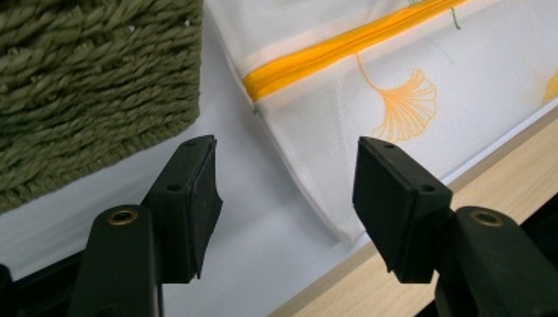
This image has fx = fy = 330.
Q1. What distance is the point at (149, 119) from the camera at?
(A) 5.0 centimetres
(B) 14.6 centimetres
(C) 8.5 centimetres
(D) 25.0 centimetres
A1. (B) 14.6 centimetres

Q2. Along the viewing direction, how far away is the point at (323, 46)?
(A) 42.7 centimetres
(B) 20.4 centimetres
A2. (B) 20.4 centimetres

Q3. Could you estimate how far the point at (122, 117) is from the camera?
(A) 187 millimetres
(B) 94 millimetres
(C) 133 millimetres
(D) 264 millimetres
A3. (C) 133 millimetres

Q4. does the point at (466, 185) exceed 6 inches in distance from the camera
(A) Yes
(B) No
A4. (A) Yes

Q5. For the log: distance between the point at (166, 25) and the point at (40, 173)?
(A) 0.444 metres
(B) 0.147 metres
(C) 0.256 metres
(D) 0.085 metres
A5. (D) 0.085 metres

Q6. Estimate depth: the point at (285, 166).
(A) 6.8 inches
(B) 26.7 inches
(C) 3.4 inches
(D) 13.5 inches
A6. (A) 6.8 inches

